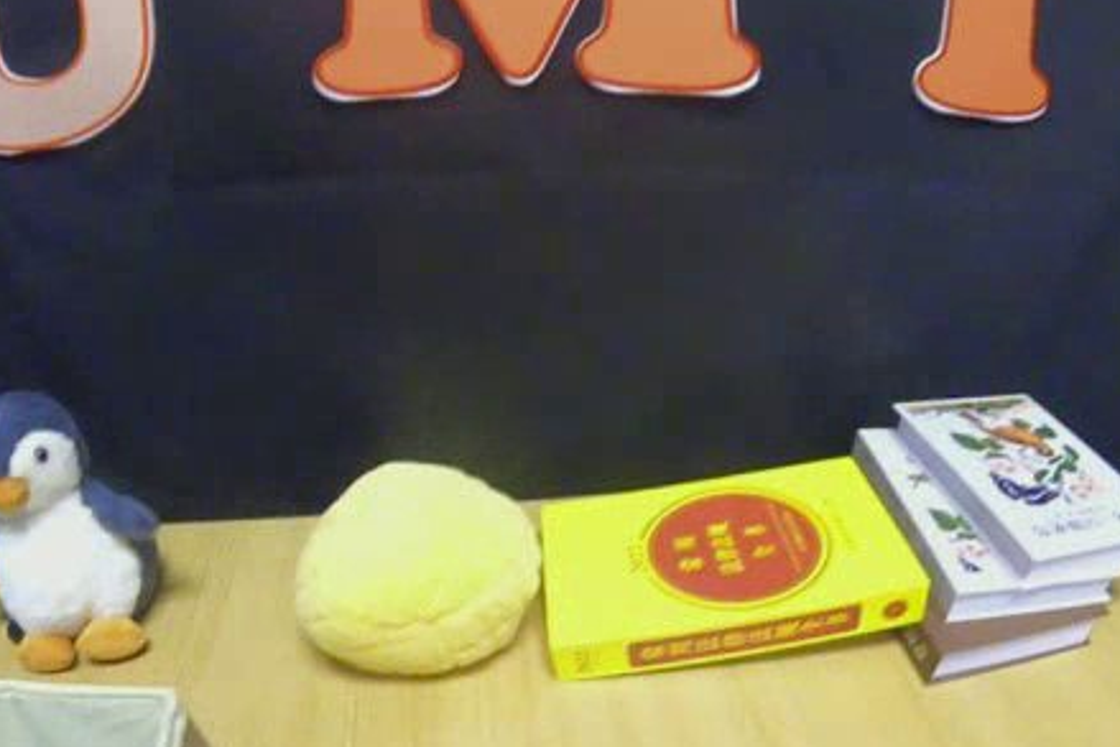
Suppose a robot must pull the yellow book, not push it, so it lines up with the image centre. Which side of the yellow book should the gripper hold, right or left?
Left.

If you counted objects on each side of the photo's vertical midline, which side's count, left or right, would leave out the yellow book?
Left.

Measuring horizontal pixel position from the image's left edge, is the round yellow plush farther from that edge than the plush penguin?
Yes.

Which edge of the image, right or left, should be trimmed inward to remove the plush penguin while keeping the round yellow plush?
Left.

